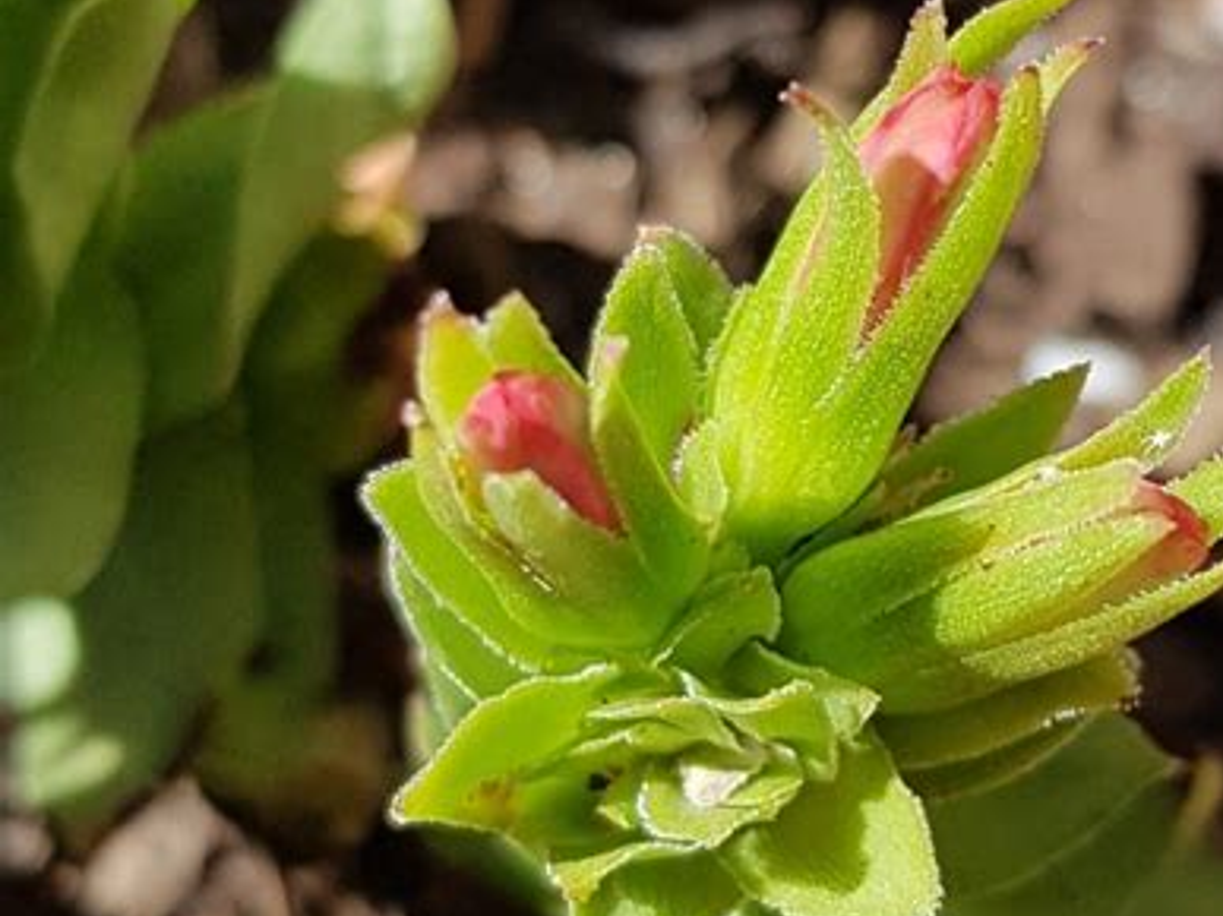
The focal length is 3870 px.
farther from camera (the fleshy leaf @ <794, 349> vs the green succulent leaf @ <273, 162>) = The green succulent leaf
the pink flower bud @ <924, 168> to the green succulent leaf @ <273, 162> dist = 55 mm
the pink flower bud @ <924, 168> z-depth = 170 mm
